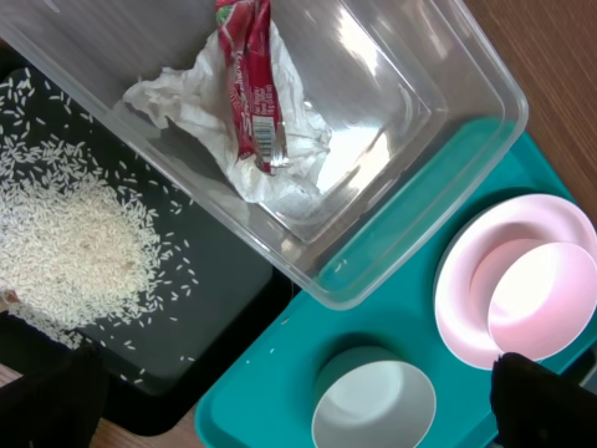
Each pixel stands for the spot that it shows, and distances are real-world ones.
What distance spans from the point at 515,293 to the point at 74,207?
417mm

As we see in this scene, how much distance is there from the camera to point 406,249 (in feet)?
0.881

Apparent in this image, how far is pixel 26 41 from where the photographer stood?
0.667 feet

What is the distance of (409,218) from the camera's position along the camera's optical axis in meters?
0.318

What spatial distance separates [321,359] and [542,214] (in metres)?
0.255

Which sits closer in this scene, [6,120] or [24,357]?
[6,120]

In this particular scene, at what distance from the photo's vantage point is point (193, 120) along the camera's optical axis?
10.09 inches

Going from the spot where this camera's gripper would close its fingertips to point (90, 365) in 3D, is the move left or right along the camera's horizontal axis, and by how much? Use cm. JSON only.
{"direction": "left", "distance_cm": 4.6}

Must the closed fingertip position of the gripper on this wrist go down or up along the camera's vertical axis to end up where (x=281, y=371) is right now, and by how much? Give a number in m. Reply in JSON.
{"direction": "down", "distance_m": 0.108}

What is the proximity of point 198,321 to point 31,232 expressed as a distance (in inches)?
5.86

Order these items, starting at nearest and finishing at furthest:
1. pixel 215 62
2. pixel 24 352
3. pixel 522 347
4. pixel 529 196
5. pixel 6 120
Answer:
pixel 215 62 → pixel 6 120 → pixel 24 352 → pixel 529 196 → pixel 522 347

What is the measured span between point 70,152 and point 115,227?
6.4cm

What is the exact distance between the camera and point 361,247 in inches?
13.73

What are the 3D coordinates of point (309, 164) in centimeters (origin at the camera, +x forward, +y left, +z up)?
(31.6, -0.8, 4.6)

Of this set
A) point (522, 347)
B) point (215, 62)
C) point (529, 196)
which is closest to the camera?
point (215, 62)

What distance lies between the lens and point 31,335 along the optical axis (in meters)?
0.329

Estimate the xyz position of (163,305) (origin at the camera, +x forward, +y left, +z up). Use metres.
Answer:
(0.346, 0.115, -0.070)

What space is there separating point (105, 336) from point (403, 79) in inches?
13.06

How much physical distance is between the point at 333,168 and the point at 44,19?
232 millimetres

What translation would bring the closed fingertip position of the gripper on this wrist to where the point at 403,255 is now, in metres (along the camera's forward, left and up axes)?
(0.170, -0.069, 0.013)

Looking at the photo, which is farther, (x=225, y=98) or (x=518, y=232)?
(x=518, y=232)

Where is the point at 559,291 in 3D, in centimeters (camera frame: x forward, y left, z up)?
(40.3, -26.4, -6.9)

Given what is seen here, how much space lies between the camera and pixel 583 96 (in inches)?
14.82

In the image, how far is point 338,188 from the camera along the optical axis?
0.346m

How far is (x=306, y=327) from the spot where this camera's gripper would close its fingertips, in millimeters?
292

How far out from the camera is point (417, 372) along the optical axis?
365 millimetres

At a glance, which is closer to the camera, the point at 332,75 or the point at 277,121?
the point at 277,121
